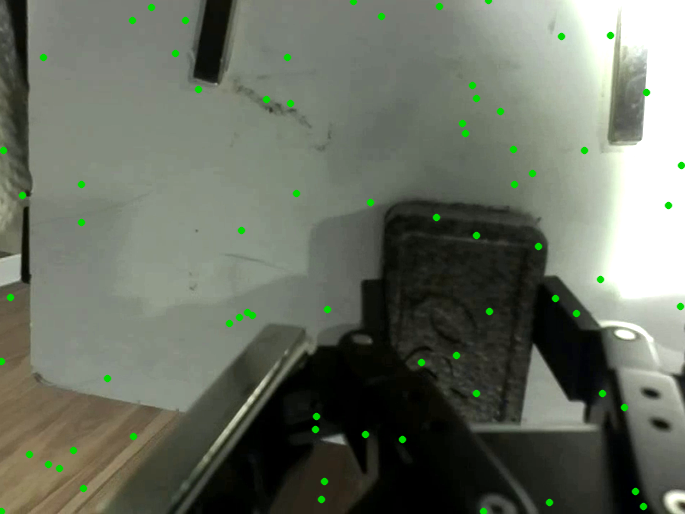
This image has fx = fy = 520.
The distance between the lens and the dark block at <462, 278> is 16.6 centimetres.
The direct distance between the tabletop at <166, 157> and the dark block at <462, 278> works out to 11.6 centimetres.
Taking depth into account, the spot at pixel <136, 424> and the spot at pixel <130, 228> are 53.4 centimetres apart.
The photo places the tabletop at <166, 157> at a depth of 19.8 centimetres.
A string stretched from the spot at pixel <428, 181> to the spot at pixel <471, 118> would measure 2.6 centimetres.
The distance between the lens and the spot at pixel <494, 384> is 16.9 centimetres.
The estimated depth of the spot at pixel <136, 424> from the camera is 66.2 centimetres.
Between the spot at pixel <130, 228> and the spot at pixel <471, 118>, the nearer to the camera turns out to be the spot at pixel <471, 118>.
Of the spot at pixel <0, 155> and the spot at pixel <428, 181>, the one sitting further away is the spot at pixel <0, 155>.
